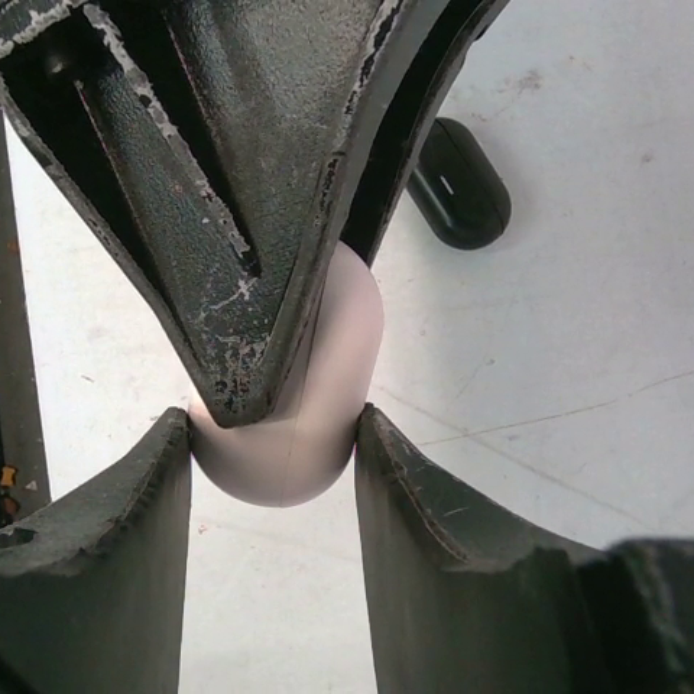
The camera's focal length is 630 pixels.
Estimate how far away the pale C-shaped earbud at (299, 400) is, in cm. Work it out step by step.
Physical size ≈ 5.4 cm
Opposite edges: (218, 485), (382, 314)
Apparent size = √((382 - 218)² + (485 - 314)²) = 237 px
Distance from the camera = focal length × physical size / apparent size = 630 × 5.4 / 237 = 14.4 cm
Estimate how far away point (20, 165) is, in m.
0.309
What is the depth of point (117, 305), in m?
0.308
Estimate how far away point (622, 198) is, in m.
0.315
